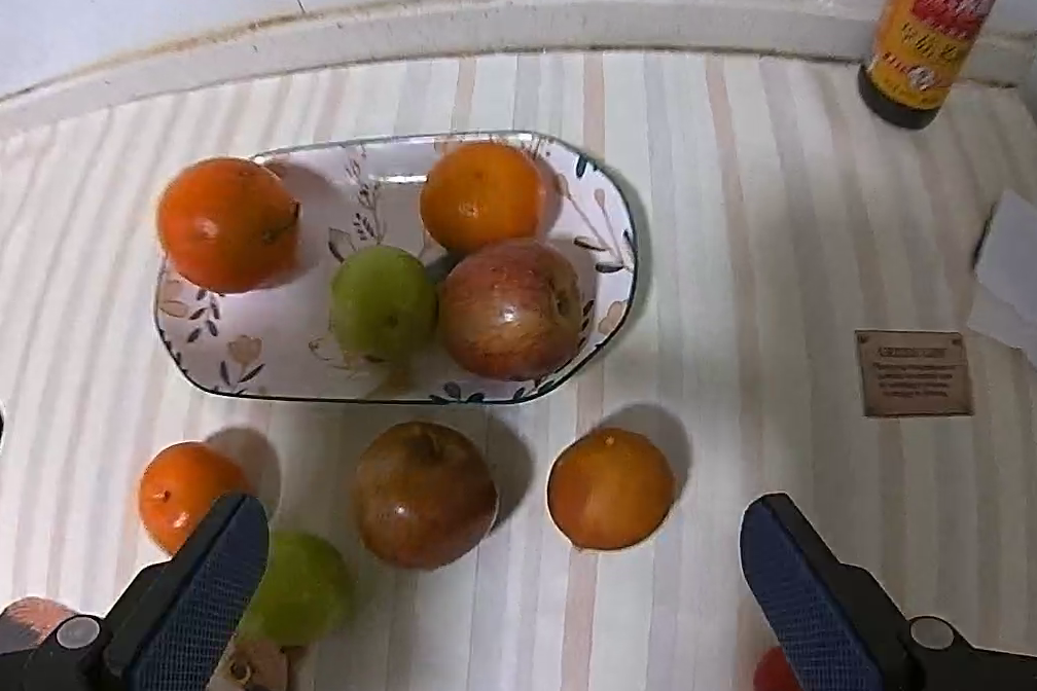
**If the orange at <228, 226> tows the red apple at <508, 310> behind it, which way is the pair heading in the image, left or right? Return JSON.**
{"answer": "left"}

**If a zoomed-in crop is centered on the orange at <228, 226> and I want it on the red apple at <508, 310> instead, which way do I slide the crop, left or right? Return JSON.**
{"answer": "right"}

